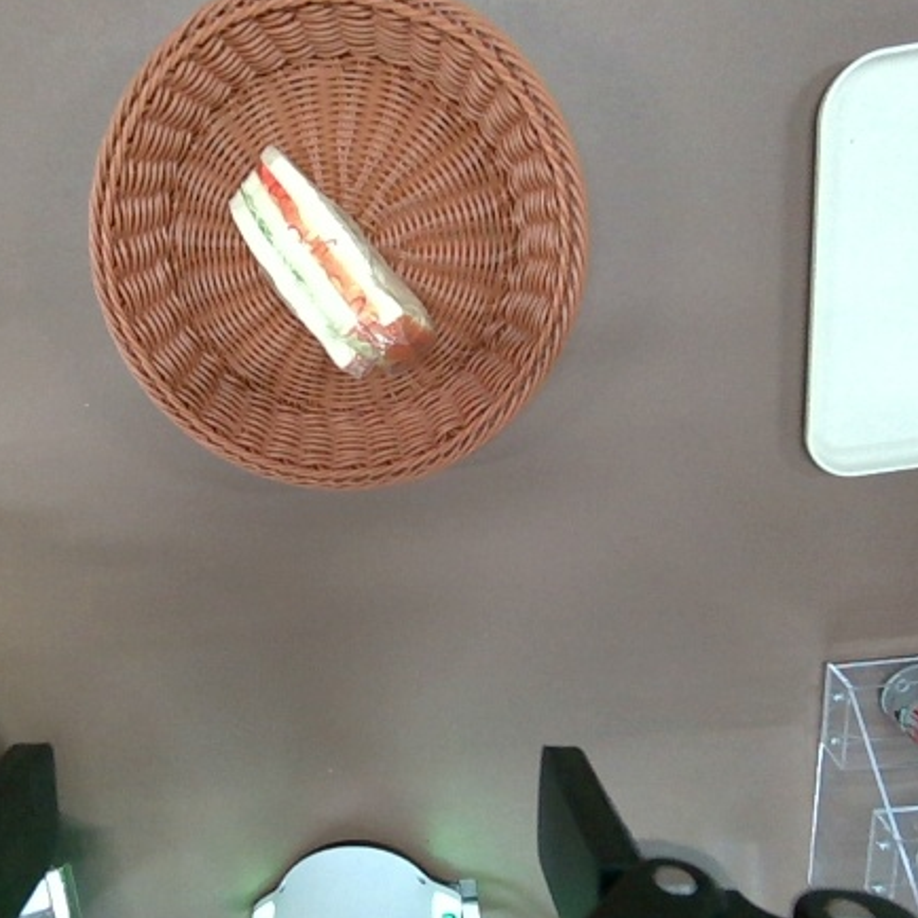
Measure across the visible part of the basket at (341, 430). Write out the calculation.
True size ≈ 28.9 cm
Opposite edges: (89, 232), (586, 232)
Apparent size = 586 - 89 = 497 px
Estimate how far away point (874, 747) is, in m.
0.655
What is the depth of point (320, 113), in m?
0.490
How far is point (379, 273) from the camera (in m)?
0.435
